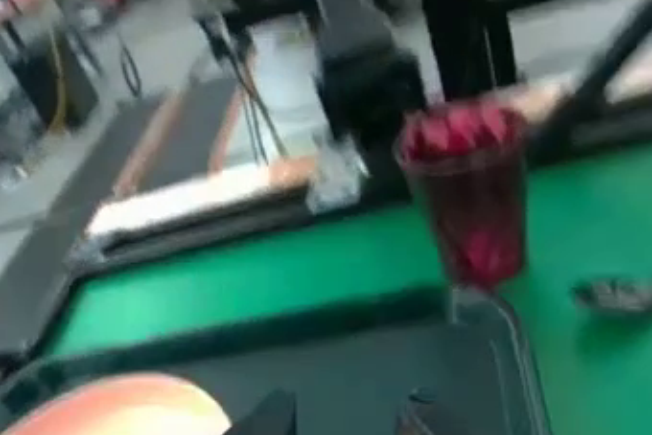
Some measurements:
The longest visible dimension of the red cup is 13.0 centimeters.
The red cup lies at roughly 39.7 centimeters from the camera.
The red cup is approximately 7.2 centimeters in width.
